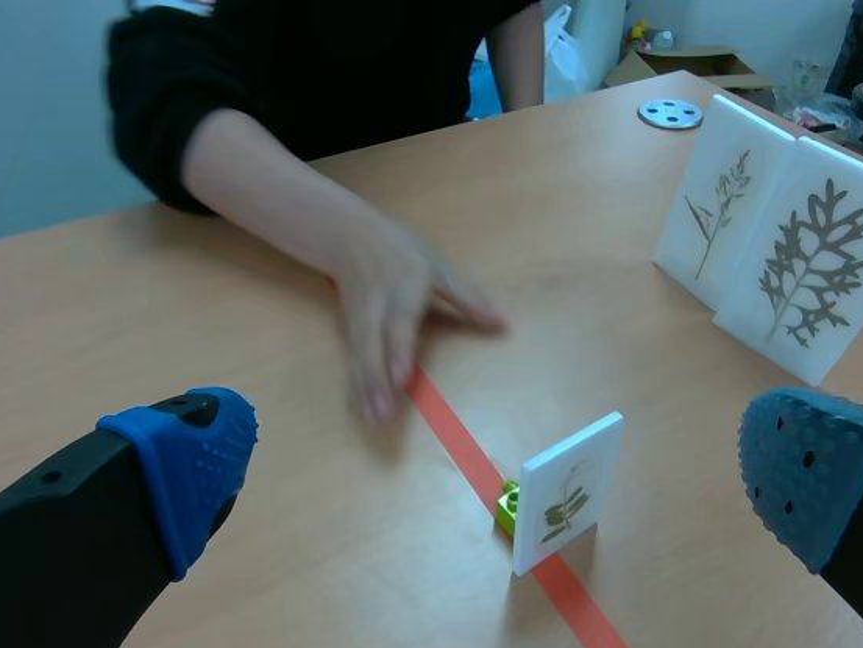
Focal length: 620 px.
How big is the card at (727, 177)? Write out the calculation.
Physical size ≈ 14.1 cm
Opposite edges: (678, 281), (757, 116)
Apparent size = √((757 - 678)² + (281 - 116)²) = 183 px
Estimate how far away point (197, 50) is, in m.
0.50
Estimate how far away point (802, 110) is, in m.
2.13
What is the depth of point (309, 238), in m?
0.46
